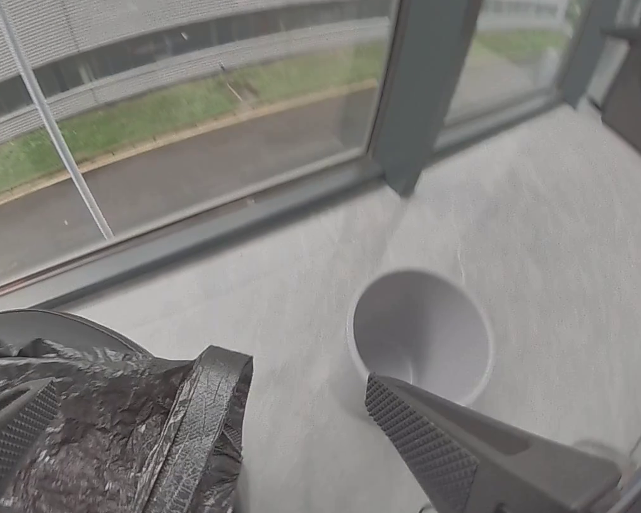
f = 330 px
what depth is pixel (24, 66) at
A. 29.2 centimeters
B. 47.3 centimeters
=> A
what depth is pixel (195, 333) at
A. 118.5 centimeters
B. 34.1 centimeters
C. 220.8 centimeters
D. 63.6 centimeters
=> D
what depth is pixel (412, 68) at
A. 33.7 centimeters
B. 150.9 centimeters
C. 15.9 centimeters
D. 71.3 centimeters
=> D
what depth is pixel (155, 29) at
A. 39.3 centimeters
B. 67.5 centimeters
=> A
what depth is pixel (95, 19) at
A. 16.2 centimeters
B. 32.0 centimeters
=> B
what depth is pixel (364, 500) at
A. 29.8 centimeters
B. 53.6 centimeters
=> B
